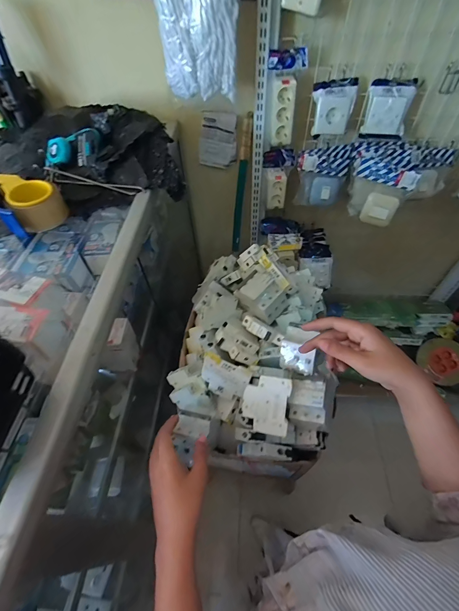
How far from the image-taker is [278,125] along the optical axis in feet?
2.681

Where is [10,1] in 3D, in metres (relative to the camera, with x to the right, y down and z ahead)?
(-0.529, -0.734, 0.708)

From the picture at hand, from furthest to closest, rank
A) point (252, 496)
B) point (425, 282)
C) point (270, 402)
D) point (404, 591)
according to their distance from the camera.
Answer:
point (425, 282) > point (252, 496) > point (270, 402) > point (404, 591)

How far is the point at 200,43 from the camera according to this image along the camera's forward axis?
64.8 cm

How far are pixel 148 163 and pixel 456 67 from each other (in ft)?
2.719

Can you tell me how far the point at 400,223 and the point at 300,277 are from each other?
888 mm

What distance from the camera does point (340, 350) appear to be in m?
0.343

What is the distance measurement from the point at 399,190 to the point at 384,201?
0.042 m

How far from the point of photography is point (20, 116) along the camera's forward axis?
80.4 centimetres

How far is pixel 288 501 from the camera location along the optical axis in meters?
1.255

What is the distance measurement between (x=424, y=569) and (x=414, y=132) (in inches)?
41.35

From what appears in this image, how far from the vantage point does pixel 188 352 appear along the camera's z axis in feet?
2.002

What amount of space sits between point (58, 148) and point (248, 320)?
0.568m

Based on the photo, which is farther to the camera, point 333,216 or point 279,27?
point 333,216

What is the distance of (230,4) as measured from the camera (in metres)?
0.598

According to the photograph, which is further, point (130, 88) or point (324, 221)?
point (324, 221)

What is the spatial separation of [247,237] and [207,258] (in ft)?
0.729

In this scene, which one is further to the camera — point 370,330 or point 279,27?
point 279,27

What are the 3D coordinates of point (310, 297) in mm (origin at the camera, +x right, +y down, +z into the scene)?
(155, -15, 561)

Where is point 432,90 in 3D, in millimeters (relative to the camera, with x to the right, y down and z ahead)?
(555, -587, 802)

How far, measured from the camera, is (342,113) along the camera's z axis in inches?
32.08

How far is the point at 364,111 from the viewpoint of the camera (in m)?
0.825

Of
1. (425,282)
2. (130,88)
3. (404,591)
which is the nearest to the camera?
(404,591)
